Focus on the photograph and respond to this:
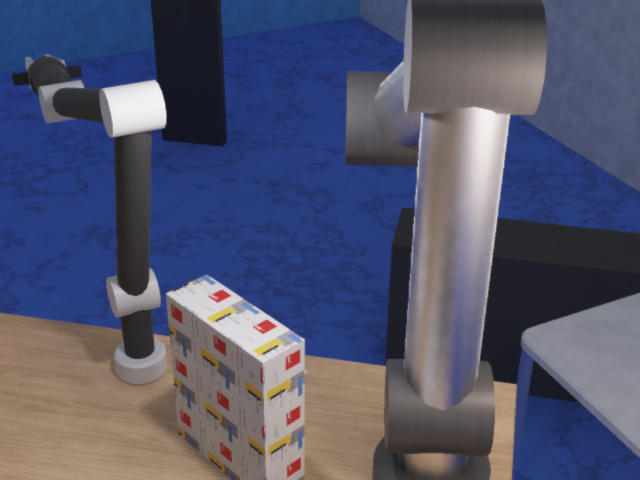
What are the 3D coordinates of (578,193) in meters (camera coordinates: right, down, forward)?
(0.934, -0.168, 3.486)

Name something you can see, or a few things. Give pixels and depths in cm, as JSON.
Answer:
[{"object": "box", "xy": [237, 383], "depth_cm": 106.5}]

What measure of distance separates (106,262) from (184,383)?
1.977 metres

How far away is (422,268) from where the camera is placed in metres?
0.971

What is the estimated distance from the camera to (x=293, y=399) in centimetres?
107.3

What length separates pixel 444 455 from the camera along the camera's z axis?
42.82 inches

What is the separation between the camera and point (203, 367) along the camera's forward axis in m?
1.111

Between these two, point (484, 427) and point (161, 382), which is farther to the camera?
point (161, 382)

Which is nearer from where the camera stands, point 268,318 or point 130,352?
point 268,318

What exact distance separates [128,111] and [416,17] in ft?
1.118

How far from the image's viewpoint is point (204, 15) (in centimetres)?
351.8

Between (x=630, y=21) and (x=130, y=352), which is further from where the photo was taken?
(x=630, y=21)

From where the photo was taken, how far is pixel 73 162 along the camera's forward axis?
366.1 cm

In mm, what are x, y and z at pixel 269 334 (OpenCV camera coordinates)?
(-55, 103, 1050)

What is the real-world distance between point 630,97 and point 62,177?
207.6 cm

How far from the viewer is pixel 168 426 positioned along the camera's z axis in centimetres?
124.2

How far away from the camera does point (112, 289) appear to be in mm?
1241

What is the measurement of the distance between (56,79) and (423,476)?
0.771 meters
